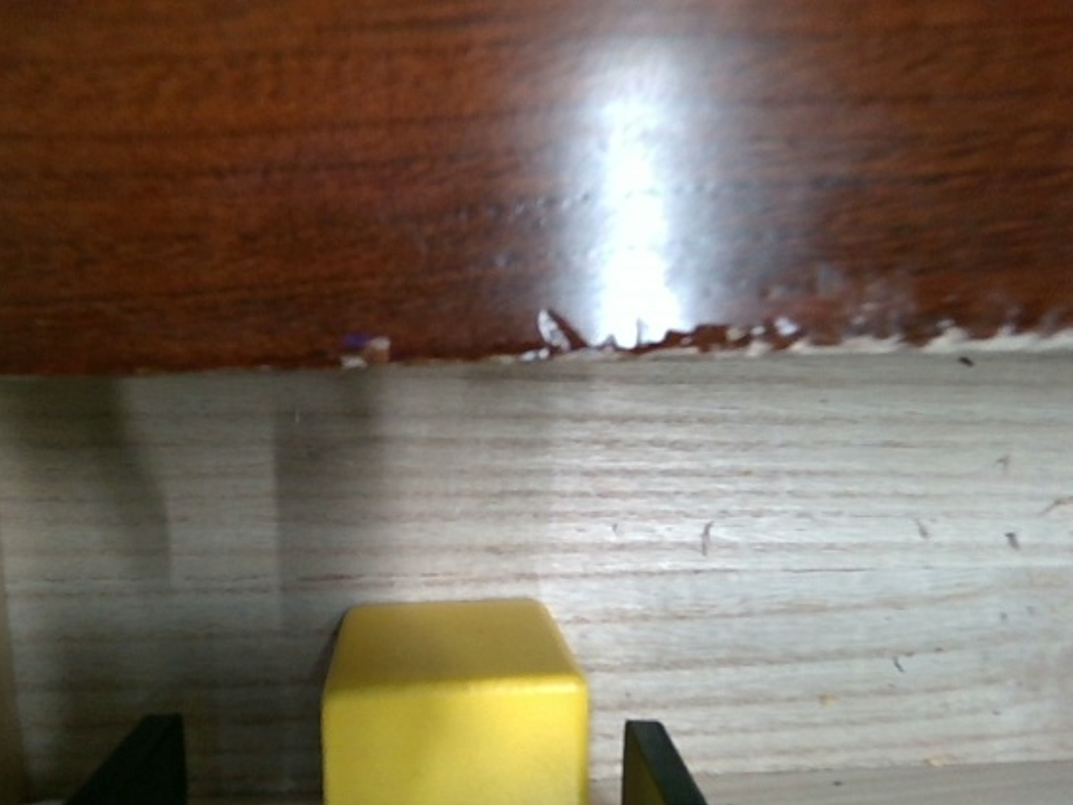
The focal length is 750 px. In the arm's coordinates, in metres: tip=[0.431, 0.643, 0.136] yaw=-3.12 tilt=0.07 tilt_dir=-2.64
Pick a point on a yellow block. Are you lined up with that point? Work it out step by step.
Yellow block: at (452, 699)
Where the gripper would land: (411, 738)
Offset right in the picture ≈ 0.007 m
Offset up in the picture ≈ 0.020 m
Picture right, in the arm's axes = (cos(yaw), sin(yaw)) = (cos(-3.12), sin(-3.12)) = (-1.000, -0.022)
Picture up, in the arm's axes = (-sin(yaw), cos(yaw)) = (0.022, -1.000)
Move = offset right × picture right + offset up × picture up = 0.007 × (-1.000, -0.022) + 0.020 × (0.022, -1.000) = (-0.007, -0.020) m
New position = tip + move = (0.431, 0.643) + (-0.007, -0.020) = (0.424, 0.623) m
Length of the move = √((-0.007)² + (-0.020)²) = 0.021 m
Lined up (within 0.02 m)? 0.021 ≥ 0.02, so no
